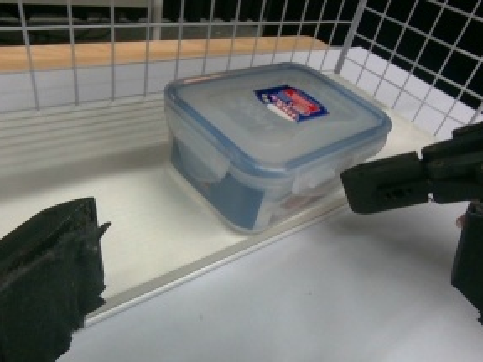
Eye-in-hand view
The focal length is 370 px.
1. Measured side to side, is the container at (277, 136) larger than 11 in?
Nope
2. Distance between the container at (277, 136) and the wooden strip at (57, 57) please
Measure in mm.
260 mm
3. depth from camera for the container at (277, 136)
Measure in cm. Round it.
19 cm
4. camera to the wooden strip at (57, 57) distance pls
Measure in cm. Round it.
34 cm
